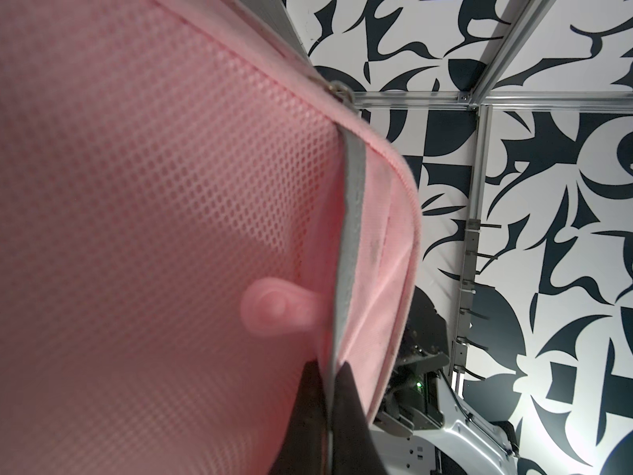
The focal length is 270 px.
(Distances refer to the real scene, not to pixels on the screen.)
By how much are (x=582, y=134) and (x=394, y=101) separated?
0.51m

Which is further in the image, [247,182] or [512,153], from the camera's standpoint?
[512,153]

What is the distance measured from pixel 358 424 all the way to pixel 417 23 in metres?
0.66

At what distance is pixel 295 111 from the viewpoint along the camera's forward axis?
60mm

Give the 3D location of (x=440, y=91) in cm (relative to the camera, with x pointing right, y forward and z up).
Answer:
(35.7, 74.8, 39.3)

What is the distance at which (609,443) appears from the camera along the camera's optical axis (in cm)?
68.5

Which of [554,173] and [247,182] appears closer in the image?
[247,182]

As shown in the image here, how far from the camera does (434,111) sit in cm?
77.4

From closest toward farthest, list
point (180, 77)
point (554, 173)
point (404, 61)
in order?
point (180, 77), point (404, 61), point (554, 173)

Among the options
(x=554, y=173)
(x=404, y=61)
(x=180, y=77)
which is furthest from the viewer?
(x=554, y=173)

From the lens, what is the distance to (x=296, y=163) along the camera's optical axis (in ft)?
0.21

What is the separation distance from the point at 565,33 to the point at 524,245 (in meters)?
0.47

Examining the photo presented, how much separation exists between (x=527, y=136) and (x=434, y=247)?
38.3cm

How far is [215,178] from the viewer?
6.0cm

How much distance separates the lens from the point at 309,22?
532mm

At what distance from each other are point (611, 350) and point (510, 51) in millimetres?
748

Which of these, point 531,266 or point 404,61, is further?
point 531,266

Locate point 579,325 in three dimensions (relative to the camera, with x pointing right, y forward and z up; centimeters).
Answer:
(69.8, 69.9, -21.8)

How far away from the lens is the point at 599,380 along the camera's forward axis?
689 millimetres

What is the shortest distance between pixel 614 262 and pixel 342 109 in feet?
3.27

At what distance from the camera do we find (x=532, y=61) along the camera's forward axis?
57.3cm

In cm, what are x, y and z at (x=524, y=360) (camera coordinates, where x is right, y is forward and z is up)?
(57.0, 72.6, -31.4)

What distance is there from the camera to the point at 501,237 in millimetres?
741
